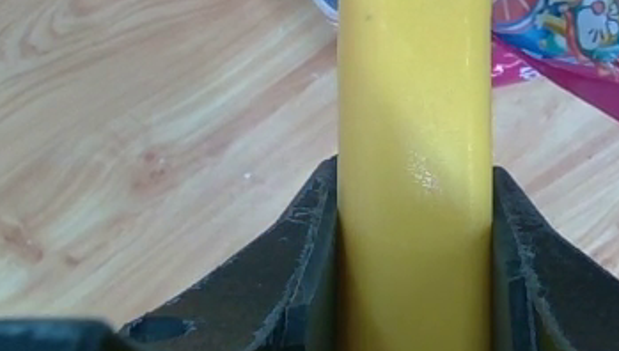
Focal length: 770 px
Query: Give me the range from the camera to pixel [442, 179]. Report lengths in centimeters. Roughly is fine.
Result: ~11 centimeters
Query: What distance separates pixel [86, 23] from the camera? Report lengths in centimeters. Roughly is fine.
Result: ~47 centimeters
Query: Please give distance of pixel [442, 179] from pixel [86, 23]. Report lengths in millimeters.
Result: ~396 millimeters
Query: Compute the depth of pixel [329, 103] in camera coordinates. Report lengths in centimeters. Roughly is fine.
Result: ~47 centimeters
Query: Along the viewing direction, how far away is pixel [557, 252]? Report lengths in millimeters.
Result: ~100 millimeters
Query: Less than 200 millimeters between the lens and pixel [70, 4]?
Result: Nope
